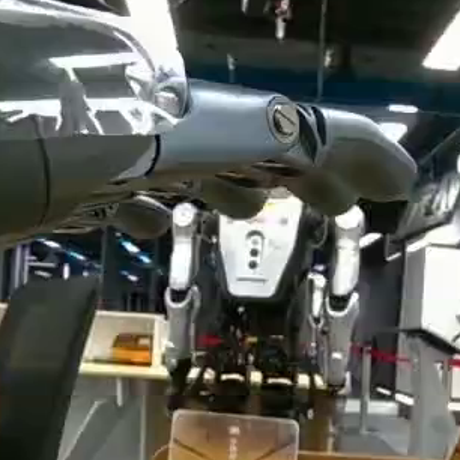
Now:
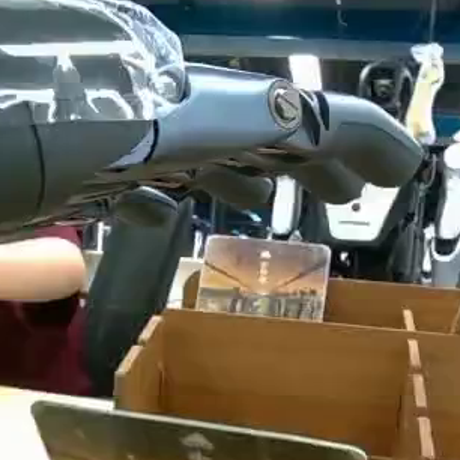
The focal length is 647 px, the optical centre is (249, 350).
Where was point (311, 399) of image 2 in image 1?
out of view
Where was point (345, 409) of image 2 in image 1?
out of view
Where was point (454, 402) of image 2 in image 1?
out of view
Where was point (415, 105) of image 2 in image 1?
hidden
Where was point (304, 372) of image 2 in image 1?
out of view
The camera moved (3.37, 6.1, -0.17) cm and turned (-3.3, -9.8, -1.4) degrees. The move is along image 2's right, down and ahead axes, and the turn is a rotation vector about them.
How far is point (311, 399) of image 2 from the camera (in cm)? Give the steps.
Same point in image 1: out of view, so can't triangulate
Depth ≈ 25.8 cm
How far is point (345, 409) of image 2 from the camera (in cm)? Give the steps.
Same point in image 1: out of view, so can't triangulate
Depth ≈ 25.7 cm
